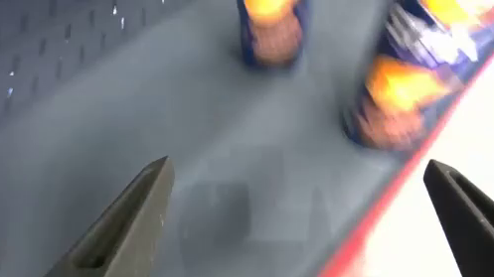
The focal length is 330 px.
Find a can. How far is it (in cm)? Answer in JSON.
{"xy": [273, 19], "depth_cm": 27.1}
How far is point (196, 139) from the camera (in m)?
0.288
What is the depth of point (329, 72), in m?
0.326
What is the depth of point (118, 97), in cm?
30.7
